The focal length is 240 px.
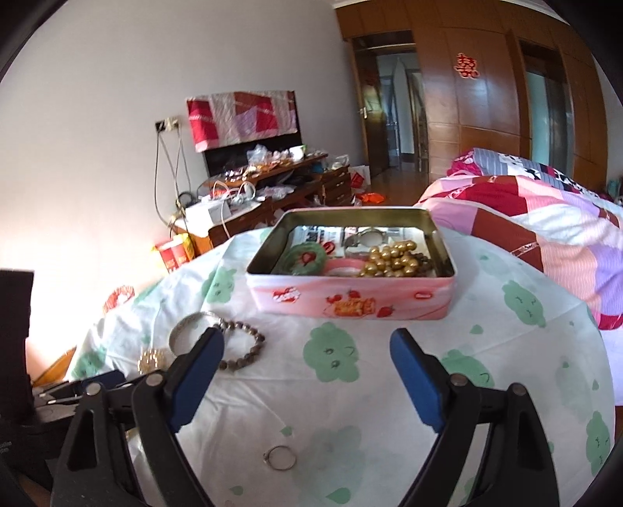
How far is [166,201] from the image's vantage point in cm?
125.3

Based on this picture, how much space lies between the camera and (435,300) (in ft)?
0.60

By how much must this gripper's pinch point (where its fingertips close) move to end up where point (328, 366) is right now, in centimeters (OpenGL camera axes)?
(1.8, -4.3, -4.8)

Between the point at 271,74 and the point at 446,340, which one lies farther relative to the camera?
the point at 271,74

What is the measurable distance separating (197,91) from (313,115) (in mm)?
1196

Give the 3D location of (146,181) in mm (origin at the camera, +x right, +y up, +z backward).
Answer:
(-932, 500, -1122)

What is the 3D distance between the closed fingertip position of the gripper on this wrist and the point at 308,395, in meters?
0.07

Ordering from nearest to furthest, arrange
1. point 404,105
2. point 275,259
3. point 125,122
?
point 275,259 → point 125,122 → point 404,105

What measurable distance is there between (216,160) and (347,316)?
142.9 cm

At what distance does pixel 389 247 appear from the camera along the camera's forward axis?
0.25m

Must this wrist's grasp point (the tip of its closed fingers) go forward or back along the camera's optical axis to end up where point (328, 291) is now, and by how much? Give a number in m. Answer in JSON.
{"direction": "forward", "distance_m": 0.076}

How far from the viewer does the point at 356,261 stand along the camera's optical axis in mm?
274

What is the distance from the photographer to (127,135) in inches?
36.55

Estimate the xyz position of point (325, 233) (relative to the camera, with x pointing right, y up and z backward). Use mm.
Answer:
(30, 47, -338)

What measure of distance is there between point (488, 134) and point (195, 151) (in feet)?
9.38

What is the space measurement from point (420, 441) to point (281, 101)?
1.98 m

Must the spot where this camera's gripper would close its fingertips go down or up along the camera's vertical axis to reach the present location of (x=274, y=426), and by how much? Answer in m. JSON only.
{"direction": "down", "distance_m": 0.075}

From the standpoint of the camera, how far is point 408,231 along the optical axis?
30.6cm

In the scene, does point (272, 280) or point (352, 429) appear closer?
point (352, 429)

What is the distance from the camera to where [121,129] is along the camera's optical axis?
88.7 cm

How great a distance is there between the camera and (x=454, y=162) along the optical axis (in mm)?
1219

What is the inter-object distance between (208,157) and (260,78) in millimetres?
891

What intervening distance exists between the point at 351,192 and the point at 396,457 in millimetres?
2144

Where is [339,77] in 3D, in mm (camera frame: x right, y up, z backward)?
(418, 2217, -2137)

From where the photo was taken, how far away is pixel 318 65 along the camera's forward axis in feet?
6.08

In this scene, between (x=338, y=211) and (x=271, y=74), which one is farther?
(x=271, y=74)

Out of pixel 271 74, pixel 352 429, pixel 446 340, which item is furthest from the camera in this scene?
pixel 271 74
